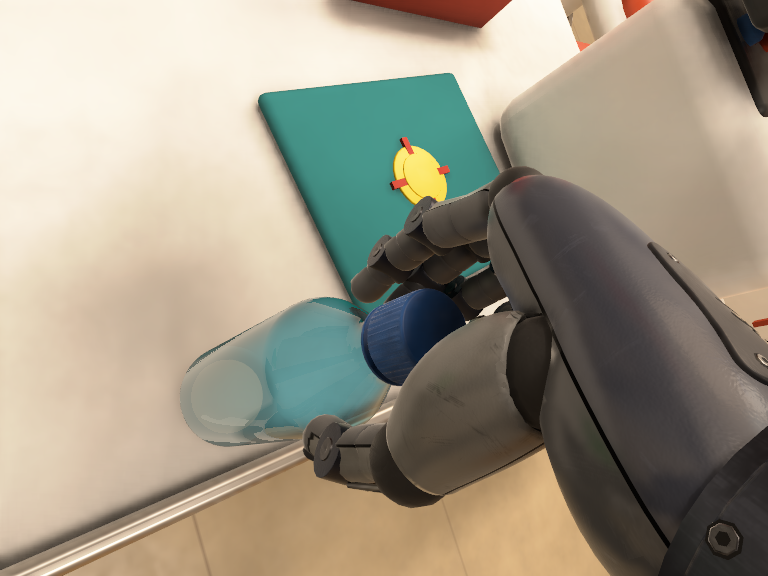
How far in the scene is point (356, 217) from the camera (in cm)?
37.2

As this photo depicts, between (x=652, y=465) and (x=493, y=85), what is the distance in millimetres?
541

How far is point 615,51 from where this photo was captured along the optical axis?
41.3 cm

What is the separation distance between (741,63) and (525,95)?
0.169m

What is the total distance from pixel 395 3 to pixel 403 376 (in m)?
0.425

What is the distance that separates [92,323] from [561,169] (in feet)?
1.274

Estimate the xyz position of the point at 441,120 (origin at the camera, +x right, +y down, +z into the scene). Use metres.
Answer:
(0.051, -0.149, 0.461)

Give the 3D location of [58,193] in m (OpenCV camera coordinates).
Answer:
(-0.171, -0.050, 0.272)

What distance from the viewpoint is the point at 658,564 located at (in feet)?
0.224

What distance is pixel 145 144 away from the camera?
12.10 inches

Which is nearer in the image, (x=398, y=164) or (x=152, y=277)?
(x=152, y=277)

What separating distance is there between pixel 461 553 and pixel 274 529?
1.725ft

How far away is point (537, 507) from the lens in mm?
1522

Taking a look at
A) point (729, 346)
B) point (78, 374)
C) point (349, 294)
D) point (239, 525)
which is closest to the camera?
point (729, 346)

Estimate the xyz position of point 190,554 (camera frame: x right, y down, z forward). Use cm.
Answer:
(-35.8, 49.3, 95.8)

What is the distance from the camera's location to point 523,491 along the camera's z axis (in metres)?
1.506

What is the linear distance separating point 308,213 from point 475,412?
284 mm

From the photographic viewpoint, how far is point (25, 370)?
0.243 meters

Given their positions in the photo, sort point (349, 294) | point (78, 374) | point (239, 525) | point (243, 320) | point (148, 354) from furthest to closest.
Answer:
point (239, 525)
point (349, 294)
point (243, 320)
point (148, 354)
point (78, 374)

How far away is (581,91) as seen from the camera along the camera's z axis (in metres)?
0.439

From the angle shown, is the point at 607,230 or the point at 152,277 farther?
the point at 152,277

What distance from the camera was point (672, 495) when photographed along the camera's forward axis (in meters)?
0.067

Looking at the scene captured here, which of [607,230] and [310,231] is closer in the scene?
[607,230]
